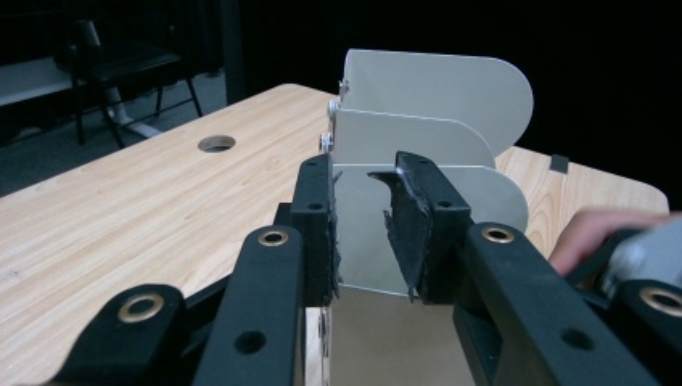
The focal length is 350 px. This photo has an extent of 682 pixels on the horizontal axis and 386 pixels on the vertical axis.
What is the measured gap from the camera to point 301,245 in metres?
0.072

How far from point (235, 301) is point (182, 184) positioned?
37.7 cm

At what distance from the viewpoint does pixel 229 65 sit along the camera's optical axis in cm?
149.6

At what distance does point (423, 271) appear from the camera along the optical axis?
0.285 feet

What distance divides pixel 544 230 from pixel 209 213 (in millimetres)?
342

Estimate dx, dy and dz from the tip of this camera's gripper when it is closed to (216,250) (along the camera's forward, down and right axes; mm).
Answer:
(205, 49, -123)

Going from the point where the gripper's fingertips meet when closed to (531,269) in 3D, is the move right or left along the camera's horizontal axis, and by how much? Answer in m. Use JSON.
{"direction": "right", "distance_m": 0.025}

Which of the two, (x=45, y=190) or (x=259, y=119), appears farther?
(x=259, y=119)

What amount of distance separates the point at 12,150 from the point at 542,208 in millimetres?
2171

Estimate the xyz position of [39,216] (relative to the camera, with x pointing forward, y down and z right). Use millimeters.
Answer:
(345, 23, -301)

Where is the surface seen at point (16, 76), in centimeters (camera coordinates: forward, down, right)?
(144.1, -48.7, -134.5)

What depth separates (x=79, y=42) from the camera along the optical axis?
1589 millimetres

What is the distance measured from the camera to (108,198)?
37.1cm

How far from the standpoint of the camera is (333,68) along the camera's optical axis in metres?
1.275

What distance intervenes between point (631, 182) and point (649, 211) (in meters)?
0.061

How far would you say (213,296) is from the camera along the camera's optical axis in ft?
0.233

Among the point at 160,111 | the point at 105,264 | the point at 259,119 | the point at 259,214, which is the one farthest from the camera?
the point at 160,111

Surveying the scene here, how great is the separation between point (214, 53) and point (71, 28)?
132.0cm

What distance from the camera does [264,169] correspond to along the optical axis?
427 millimetres

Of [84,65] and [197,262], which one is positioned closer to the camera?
[197,262]

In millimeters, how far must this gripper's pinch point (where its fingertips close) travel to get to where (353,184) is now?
9

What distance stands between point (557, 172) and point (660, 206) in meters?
0.107

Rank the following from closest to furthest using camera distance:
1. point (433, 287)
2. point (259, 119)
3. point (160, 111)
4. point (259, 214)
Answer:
1. point (433, 287)
2. point (259, 214)
3. point (259, 119)
4. point (160, 111)

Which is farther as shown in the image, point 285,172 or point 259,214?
point 285,172

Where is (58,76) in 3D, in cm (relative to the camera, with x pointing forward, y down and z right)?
(152.0, -51.5, -123.9)

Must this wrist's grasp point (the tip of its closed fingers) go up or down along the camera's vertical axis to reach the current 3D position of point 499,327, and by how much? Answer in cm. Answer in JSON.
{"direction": "down", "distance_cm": 2.1}

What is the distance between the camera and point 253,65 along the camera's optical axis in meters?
1.447
